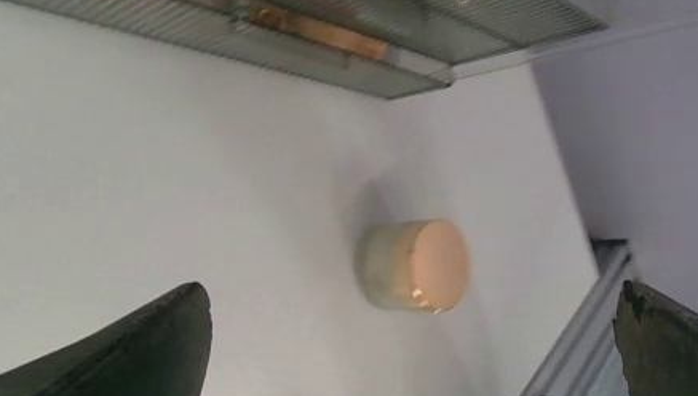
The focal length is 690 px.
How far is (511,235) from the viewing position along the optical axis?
543 mm

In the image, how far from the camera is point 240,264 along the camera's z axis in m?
0.366

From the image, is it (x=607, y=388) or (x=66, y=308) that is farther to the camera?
(x=607, y=388)

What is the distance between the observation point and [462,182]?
1.651 feet

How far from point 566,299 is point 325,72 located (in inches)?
13.19

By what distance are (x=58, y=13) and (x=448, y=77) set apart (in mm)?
208

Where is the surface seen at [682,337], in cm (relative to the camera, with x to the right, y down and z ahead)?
(5.4, 2.3, 10.5)

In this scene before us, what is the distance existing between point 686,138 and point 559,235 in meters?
0.145

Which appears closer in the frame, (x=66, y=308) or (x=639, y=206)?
(x=66, y=308)

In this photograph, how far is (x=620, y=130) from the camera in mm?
628

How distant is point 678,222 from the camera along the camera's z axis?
637 mm

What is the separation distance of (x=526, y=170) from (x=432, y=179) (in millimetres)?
125

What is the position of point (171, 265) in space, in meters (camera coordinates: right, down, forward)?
(-0.084, 0.033, 0.338)

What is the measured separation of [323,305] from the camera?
40.3 cm

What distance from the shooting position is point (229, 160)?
0.366 meters

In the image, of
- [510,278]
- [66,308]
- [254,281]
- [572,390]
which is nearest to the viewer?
[66,308]

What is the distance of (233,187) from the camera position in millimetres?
366

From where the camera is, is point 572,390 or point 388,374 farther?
point 572,390

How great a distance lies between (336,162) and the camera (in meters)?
0.418

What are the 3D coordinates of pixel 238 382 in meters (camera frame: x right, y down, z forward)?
(-0.056, 0.095, 0.359)

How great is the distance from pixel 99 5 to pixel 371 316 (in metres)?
0.233

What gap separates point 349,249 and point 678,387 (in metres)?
0.318

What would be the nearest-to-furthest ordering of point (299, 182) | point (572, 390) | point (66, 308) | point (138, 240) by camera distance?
point (66, 308) < point (138, 240) < point (299, 182) < point (572, 390)
